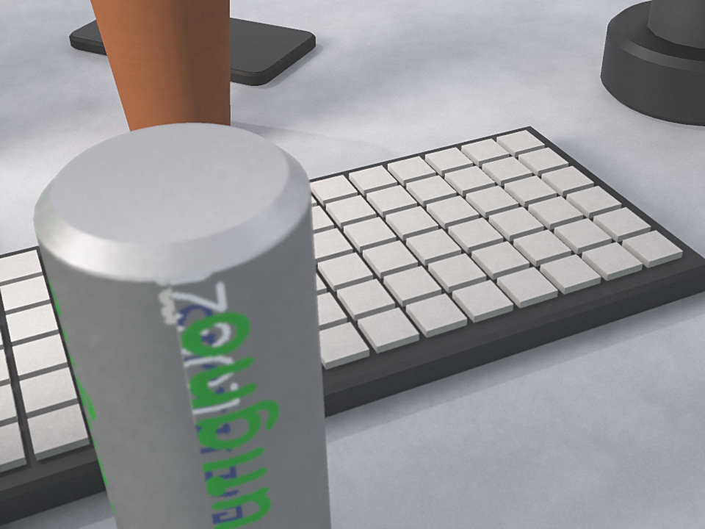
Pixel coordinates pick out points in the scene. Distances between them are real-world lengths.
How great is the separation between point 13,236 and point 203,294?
0.893ft

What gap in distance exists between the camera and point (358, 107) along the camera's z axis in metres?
0.495

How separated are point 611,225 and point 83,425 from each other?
0.216 metres

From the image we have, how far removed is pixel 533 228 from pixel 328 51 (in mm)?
241

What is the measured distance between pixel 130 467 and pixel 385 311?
151 mm

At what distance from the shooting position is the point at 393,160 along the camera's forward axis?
16.51 inches

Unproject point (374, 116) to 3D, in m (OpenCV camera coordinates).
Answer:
(0.012, -0.079, 0.486)

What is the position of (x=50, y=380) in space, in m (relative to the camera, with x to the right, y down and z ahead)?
(-0.100, 0.038, 0.301)

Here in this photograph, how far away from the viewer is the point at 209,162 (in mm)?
179

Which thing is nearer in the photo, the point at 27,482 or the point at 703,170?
the point at 27,482

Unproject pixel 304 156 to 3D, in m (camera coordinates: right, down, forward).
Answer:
(-0.024, -0.053, 0.453)

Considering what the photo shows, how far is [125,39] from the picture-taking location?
41.1 cm

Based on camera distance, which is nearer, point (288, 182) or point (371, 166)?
point (288, 182)

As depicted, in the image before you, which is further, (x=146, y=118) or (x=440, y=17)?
(x=440, y=17)

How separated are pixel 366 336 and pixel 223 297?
0.160m

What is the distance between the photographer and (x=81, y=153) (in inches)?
7.20

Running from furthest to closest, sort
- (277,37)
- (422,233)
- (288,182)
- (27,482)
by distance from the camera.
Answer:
1. (277,37)
2. (422,233)
3. (27,482)
4. (288,182)

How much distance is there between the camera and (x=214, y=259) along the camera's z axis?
157mm

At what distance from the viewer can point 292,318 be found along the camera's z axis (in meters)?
0.177

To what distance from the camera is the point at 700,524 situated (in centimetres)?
26.9

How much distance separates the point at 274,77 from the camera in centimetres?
52.5

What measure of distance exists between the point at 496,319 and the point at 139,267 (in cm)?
19.2

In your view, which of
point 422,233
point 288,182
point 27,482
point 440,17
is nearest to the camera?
point 288,182
